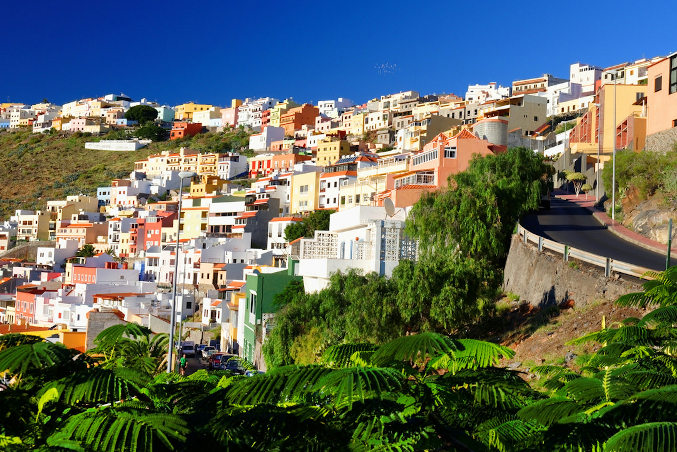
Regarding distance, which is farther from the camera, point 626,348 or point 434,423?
point 626,348

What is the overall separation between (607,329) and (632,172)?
92.5 feet

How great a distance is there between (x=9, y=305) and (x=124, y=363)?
218 feet

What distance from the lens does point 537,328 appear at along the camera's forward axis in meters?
25.3

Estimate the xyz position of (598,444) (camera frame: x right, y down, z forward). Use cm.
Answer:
(163, 137, 480)

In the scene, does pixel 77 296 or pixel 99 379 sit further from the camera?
pixel 77 296

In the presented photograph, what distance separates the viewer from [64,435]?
390cm

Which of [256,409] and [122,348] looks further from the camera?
[122,348]

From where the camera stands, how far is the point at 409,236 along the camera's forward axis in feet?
114

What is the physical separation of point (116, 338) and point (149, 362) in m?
0.50

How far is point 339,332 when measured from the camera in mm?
31031

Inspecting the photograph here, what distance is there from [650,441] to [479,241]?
28.9 m

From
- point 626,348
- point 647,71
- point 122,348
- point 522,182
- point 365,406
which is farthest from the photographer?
point 647,71

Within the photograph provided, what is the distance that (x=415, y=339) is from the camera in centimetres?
459

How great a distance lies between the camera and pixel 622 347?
8009mm

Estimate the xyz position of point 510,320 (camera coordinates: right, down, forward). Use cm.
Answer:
(629, 344, 2791)

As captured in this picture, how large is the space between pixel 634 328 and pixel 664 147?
34729 millimetres

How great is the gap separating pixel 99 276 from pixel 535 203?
43075mm

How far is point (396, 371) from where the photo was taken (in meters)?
4.25

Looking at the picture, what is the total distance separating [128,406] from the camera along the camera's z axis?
4.41 m

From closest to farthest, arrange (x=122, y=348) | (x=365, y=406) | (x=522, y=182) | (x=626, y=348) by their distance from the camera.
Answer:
(x=365, y=406) < (x=122, y=348) < (x=626, y=348) < (x=522, y=182)

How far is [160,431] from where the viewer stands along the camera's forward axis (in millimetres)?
3896

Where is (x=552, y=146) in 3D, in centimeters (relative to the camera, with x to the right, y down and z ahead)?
(2052, -759, 7252)
